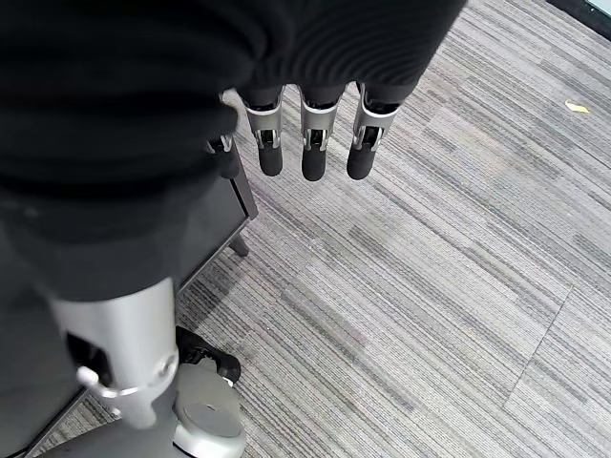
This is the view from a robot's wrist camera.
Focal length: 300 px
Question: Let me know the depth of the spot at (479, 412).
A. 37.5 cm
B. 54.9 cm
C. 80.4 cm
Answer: B.

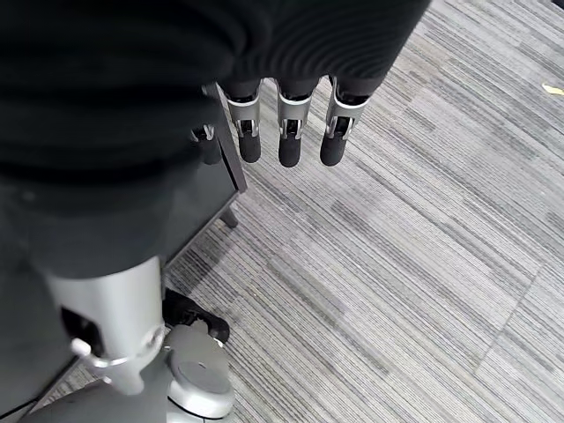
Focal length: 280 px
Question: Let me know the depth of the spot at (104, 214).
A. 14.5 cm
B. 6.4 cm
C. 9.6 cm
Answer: B.

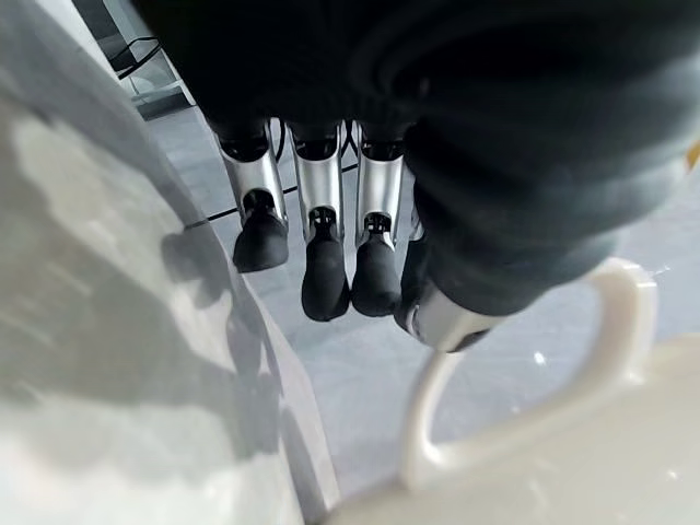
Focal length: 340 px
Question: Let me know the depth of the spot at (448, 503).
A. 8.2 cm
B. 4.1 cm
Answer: A.

